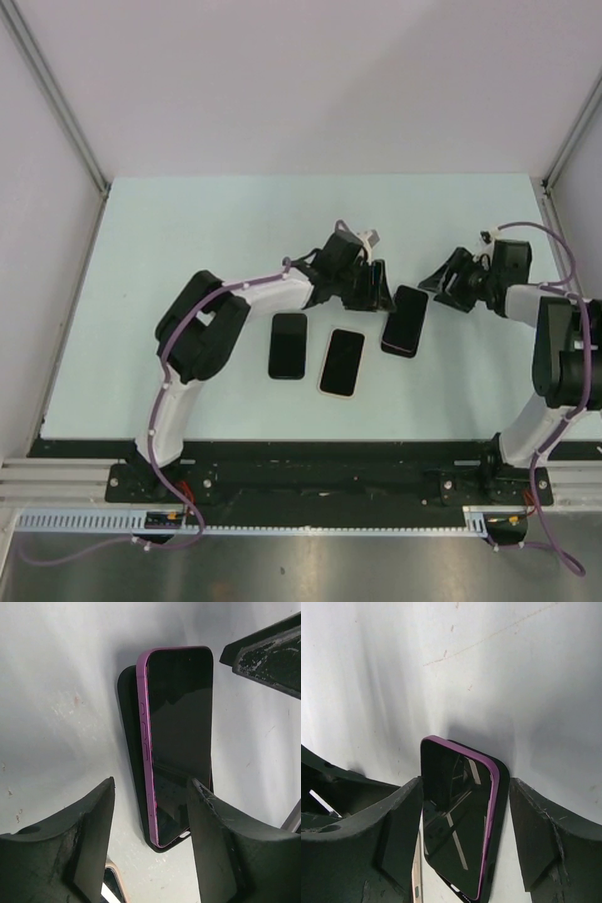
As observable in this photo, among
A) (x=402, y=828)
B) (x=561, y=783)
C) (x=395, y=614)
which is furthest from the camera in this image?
(x=395, y=614)

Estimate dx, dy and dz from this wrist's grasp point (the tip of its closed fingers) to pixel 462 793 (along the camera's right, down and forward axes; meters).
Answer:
(-0.001, 0.012, 0.034)

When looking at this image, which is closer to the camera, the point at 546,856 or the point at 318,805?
the point at 546,856

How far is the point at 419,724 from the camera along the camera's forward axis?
24.2 centimetres

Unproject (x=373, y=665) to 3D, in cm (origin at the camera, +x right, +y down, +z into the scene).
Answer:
(-8.9, -10.0, 28.5)

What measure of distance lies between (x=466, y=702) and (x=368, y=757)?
0.704ft

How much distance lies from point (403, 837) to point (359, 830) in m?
0.035

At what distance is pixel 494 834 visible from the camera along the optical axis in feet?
0.598

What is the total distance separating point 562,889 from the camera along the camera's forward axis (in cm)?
6.9

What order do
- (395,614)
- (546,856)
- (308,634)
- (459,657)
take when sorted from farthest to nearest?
(308,634) > (395,614) > (459,657) > (546,856)

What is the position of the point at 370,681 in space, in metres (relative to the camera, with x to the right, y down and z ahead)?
(-0.096, -0.084, 0.299)

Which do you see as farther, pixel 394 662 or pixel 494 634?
pixel 394 662

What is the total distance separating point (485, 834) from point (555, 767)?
0.240 ft

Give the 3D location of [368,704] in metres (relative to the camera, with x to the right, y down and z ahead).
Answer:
(-0.103, -0.060, 0.316)

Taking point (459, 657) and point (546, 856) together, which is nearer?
point (546, 856)

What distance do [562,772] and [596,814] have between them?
2.9cm

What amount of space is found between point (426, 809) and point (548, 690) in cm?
14.7

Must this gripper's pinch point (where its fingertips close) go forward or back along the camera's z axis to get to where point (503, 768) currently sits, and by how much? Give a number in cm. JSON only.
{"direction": "forward", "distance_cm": 2.0}

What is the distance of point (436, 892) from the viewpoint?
294mm

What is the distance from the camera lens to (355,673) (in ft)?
1.067

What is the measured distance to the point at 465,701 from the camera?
0.190m

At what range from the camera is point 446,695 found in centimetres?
20.4

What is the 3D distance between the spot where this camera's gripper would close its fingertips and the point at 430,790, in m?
0.071

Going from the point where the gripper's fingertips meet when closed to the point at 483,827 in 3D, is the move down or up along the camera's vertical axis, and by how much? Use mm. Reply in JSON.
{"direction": "down", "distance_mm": 37}

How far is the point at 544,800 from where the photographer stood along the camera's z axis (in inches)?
3.92

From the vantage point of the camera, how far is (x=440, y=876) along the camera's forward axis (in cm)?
24.9

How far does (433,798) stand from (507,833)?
0.226ft
